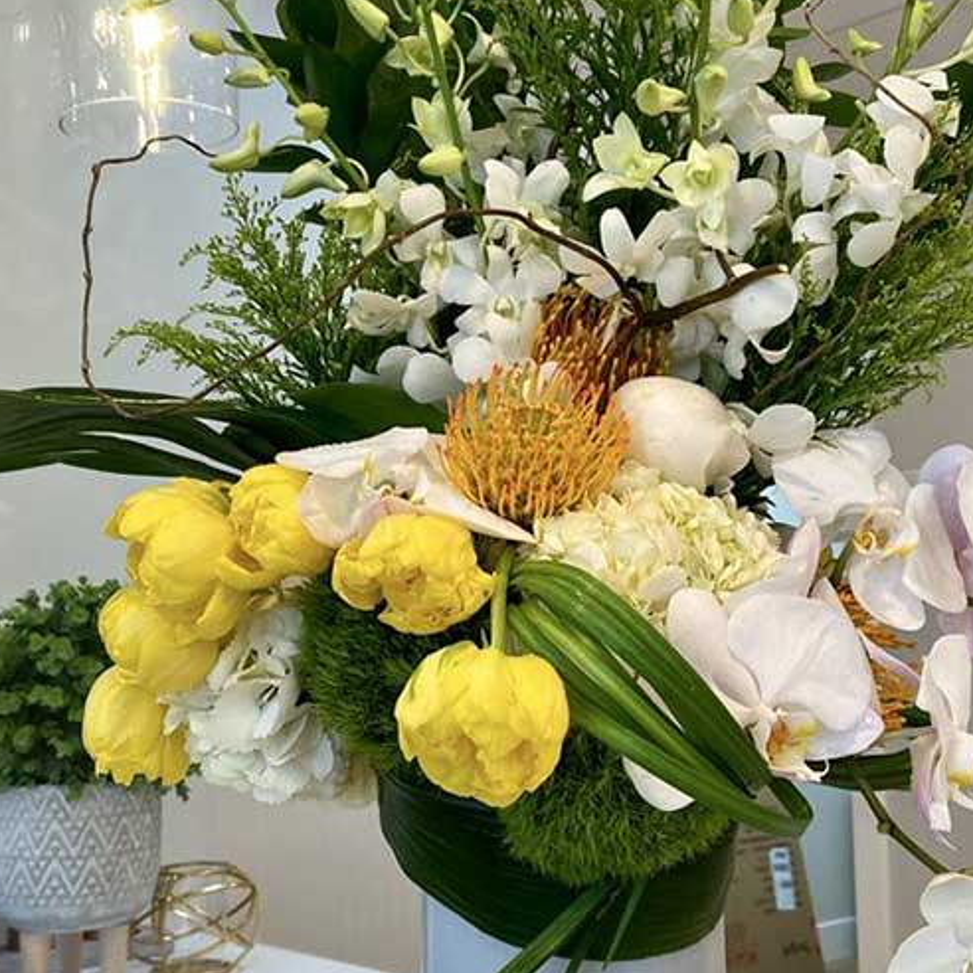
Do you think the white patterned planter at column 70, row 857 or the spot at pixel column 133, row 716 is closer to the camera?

The spot at pixel column 133, row 716

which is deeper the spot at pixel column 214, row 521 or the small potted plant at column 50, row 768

The small potted plant at column 50, row 768

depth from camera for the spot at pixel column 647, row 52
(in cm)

123.7 centimeters

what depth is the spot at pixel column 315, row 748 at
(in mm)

1221 millimeters

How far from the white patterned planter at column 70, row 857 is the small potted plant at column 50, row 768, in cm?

7.7 centimeters

